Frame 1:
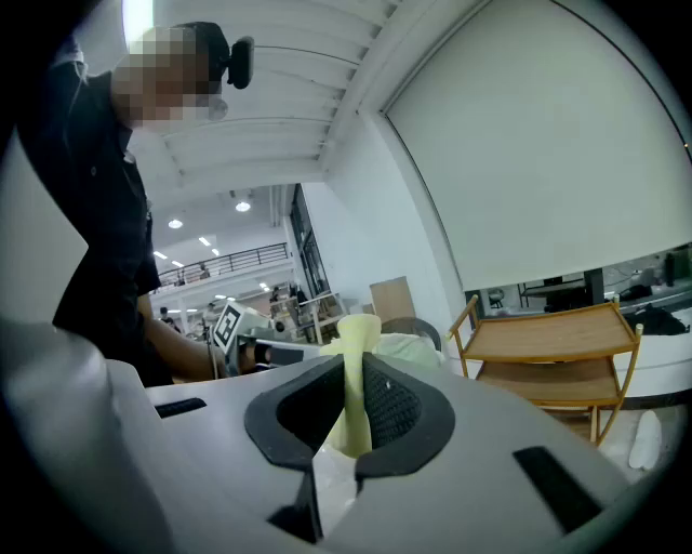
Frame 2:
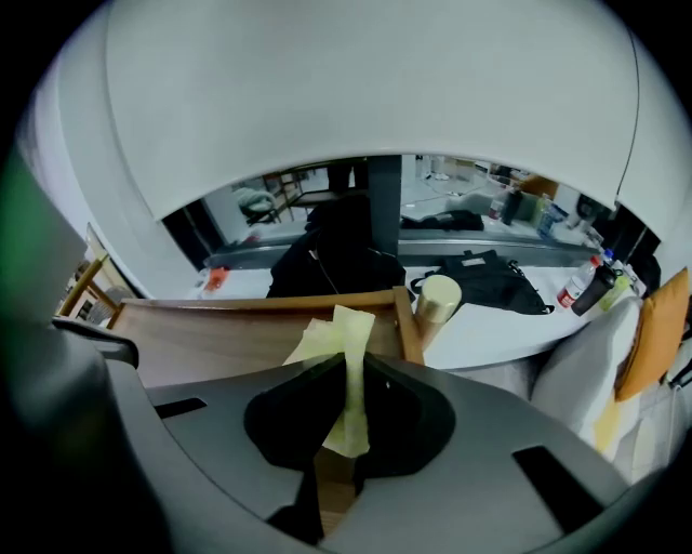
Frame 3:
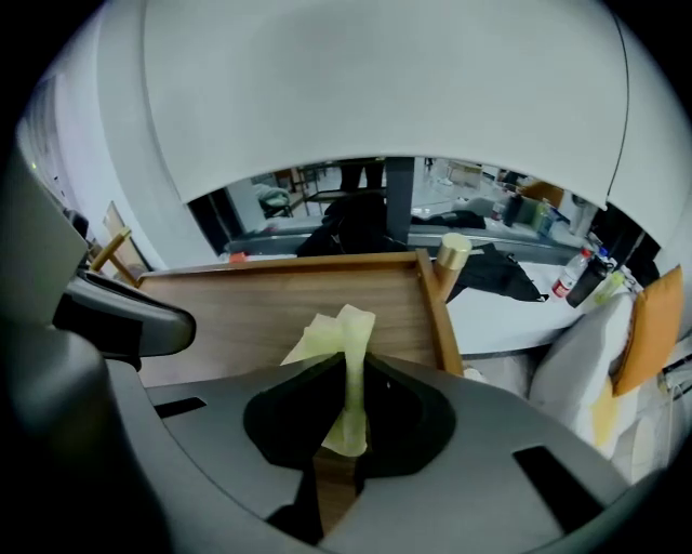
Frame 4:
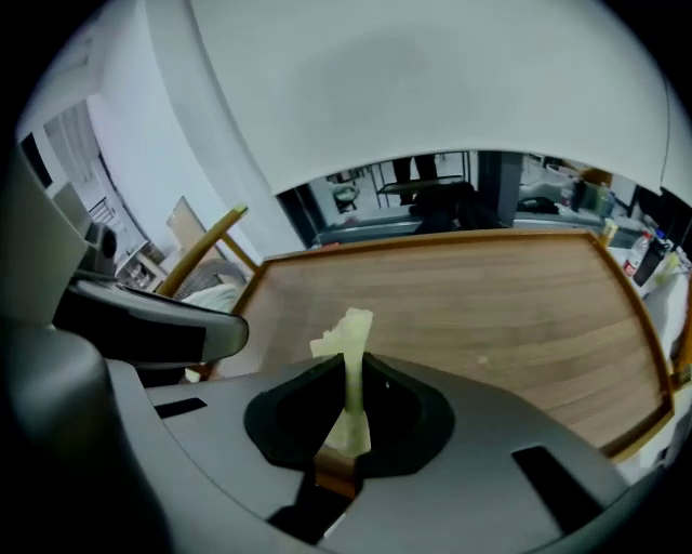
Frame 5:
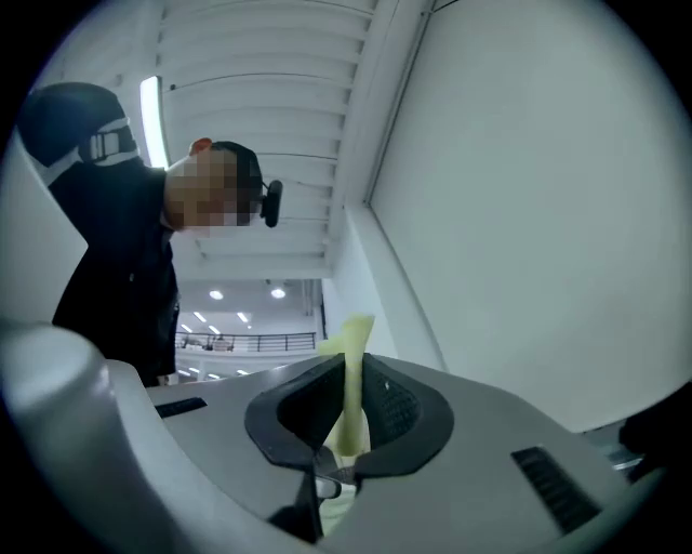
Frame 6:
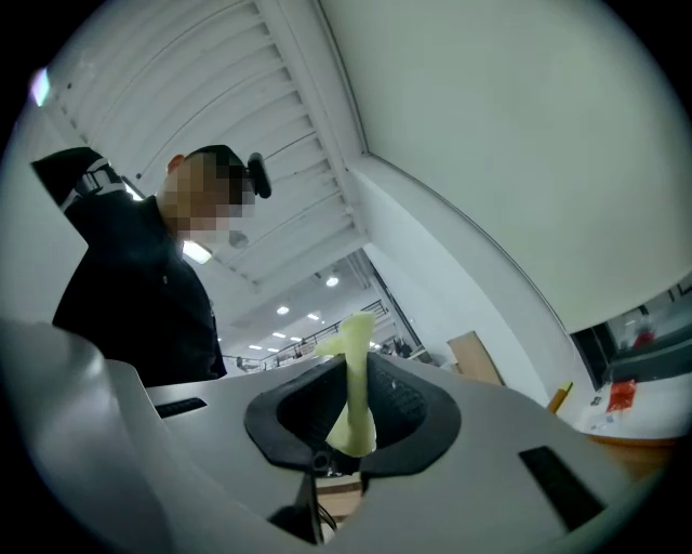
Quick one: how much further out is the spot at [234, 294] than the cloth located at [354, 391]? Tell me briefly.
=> 213.7 cm more distance.
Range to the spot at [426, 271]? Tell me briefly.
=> Roughly 99.9 cm from the viewpoint.
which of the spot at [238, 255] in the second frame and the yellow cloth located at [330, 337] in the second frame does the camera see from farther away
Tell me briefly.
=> The spot at [238, 255] in the second frame is further.
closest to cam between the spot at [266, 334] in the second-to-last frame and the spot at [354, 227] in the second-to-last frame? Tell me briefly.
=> Should be the spot at [354, 227] in the second-to-last frame.
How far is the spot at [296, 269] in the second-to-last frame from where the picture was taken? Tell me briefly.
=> Roughly 227.0 cm from the viewpoint.
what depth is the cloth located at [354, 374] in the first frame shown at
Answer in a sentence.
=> The cloth located at [354, 374] in the first frame shown sits about 9.4 cm away.
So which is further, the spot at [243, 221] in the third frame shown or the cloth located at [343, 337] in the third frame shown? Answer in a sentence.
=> The spot at [243, 221] in the third frame shown is deeper.
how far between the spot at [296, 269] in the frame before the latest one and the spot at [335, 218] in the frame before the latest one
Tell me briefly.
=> It's about 97.9 cm.
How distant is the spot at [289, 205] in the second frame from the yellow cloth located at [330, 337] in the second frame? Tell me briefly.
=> It's about 119.6 cm.
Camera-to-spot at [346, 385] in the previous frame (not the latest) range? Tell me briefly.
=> Its depth is about 9.7 cm.
